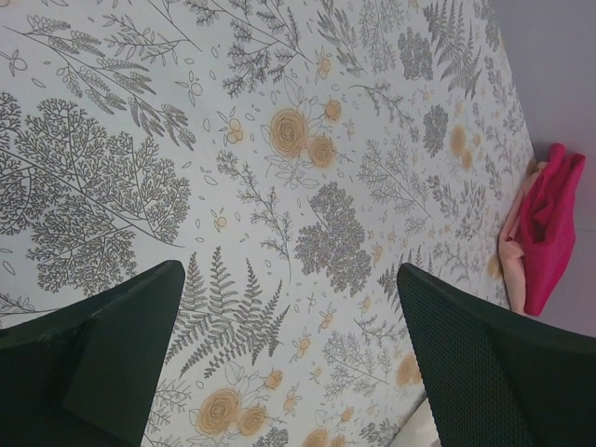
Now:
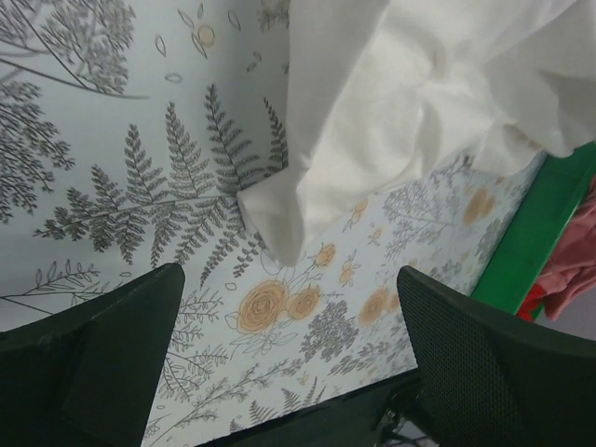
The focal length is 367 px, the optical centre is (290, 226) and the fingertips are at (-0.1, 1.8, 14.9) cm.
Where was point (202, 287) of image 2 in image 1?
[180, 378]
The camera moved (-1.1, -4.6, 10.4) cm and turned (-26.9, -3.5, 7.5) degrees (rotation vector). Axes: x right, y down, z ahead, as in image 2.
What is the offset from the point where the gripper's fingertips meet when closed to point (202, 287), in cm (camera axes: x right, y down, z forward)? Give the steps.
Same point in image 1: (180, 378)
Lens distortion: small
With the camera's turn undone = (180, 378) rotated by (26.9, 3.5, -7.5) degrees = (220, 208)
Disparity in y = 208 - 287 = -79 px
Pixels from centre = 208 - 226 = -18 px
Depth = (focal length * move down - pixels from centre * move ahead) / disparity = (367 * (-4.6) - (-18) * 10.4) / (-79) = (-1688.2 - (-187.2)) / (-79) = -1501 / (-79) = 19.0 cm
Right of the camera = (x - centre x) * depth / focal length = (202 - 290) * 19.0 / 367 = -4.6 cm
Down from the camera = (y - centre y) * depth / focal length = (287 - 226) * 19.0 / 367 = 3.2 cm
From the fingertips = (right, down, depth) - fingertips = (-4.6, 3.2, 19.0) - (-0.1, 1.8, 14.9) = (-4.5, 1.4, 4.1) cm
Between the fingers? no
